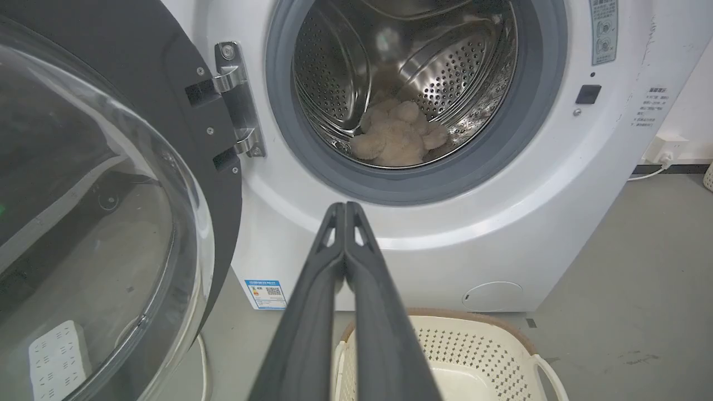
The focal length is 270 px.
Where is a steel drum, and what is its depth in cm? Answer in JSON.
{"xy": [440, 72], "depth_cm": 64.6}
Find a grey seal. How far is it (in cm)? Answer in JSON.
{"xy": [412, 189], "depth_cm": 40.9}
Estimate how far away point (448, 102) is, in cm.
68.2
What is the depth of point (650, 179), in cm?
91.3
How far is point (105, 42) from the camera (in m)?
0.18
